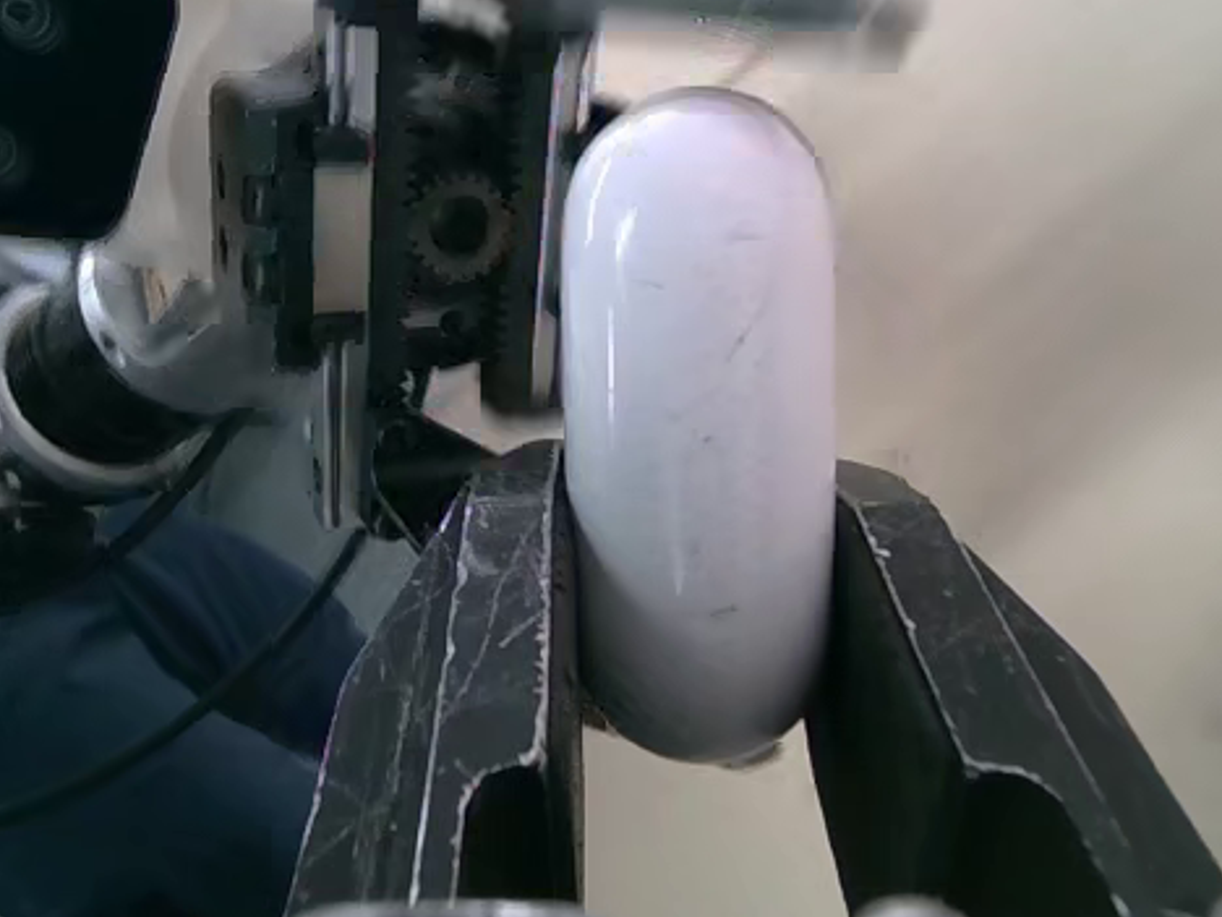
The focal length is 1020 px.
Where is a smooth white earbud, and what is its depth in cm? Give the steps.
Location: (695, 314)
Edge pixels: (698, 90), (698, 758)
Size in the image = 758 − 90 = 668 px
Actual size ≈ 4.9 cm
Depth = focal length × actual size ÷ size in the image = 1020 × 4.9 ÷ 668 = 7.5 cm
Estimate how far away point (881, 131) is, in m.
0.239
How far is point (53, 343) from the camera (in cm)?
25.4
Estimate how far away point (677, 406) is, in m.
0.072
